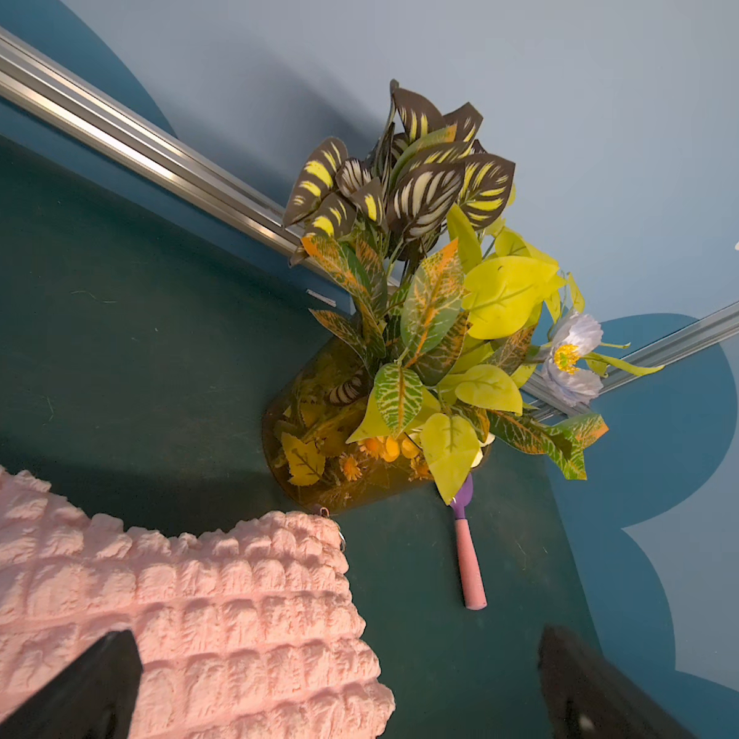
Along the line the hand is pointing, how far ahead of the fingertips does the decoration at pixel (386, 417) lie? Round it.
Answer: About 13 centimeters.
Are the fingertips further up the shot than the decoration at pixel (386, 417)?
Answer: No.
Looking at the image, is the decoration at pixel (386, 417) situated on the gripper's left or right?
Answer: Right.
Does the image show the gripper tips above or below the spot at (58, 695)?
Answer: Above.
